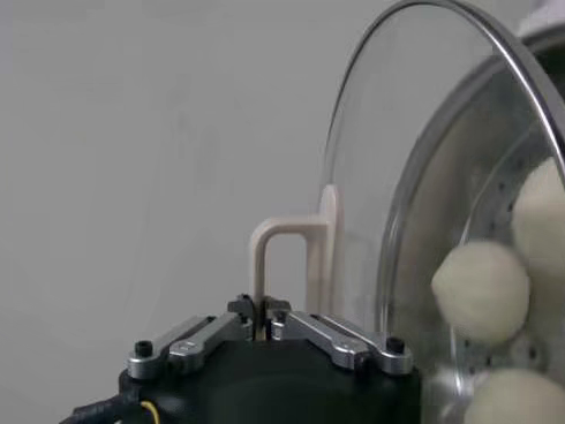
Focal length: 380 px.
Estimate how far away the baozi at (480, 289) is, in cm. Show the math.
Real size ≈ 7.7 cm
Opposite edges: (480, 241), (480, 343)
Apparent size = 343 − 241 = 102 px
Depth = focal length × real size / apparent size = 380 × 7.7 / 102 = 28.7 cm
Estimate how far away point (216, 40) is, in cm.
50.8
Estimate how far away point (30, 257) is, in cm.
52.0
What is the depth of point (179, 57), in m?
0.508
